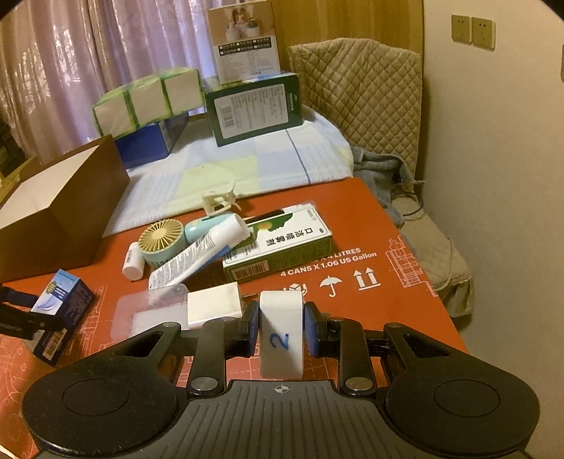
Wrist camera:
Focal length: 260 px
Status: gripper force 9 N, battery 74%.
Roughly how far is the object seen at <281, 335> from the green carton seen at <278, 247> in the actual scene (centimeters)? Leave out the unit.
Answer:
15.2
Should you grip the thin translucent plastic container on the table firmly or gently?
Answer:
Gently
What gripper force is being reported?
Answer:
9 N
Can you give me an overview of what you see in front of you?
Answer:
A table with a red and pale blue covering holds a mix of boxes, cartons and small items, with more boxes stacked toward the back. A chair with a tan quilted cover stands beyond the table, next to a plain wall with outlets on it. Black gripper parts are visible along the bottom of the view.
The green carton seen at <278, 247>: how long (centimeters)? Leave out the unit.
Answer:
11.3
